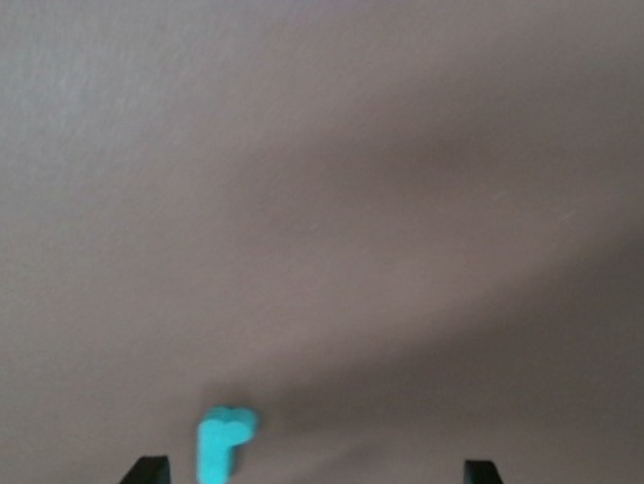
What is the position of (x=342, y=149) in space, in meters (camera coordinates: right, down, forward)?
(0.006, -0.026, 0.174)

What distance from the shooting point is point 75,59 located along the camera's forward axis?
0.565 ft

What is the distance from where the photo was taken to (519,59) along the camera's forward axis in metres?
0.166

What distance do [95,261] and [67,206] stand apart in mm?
18

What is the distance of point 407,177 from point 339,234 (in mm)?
26

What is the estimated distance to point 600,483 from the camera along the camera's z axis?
7.63 inches

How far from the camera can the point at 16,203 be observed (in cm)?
18.2

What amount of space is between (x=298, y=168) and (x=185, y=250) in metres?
0.041

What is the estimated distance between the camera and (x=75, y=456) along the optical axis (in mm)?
200

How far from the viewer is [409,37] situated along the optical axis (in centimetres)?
16.6

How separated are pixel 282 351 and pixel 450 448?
63mm

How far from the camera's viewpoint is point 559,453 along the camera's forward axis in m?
0.192

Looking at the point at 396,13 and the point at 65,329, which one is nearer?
the point at 396,13

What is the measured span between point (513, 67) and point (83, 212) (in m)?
0.129

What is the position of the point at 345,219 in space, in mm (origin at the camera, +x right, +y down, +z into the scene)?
(7, -7, 178)

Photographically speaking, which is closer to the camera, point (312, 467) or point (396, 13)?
point (396, 13)

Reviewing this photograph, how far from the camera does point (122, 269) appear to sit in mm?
185

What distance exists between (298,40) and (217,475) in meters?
0.132

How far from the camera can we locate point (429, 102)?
6.68 inches

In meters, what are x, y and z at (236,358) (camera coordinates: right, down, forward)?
(-0.026, 0.036, 0.190)
